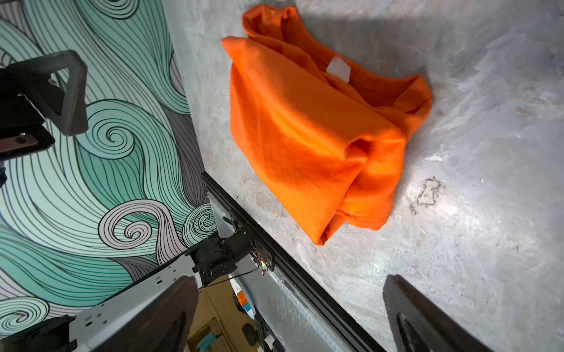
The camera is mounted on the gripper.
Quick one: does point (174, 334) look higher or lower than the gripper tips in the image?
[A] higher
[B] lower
[B]
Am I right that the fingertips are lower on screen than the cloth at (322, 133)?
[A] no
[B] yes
[B]
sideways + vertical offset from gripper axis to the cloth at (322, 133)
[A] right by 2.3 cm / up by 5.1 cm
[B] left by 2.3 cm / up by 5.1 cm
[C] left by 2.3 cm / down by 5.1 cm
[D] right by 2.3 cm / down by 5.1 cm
[A]
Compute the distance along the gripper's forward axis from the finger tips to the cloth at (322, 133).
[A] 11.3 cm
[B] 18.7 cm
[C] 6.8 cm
[C]
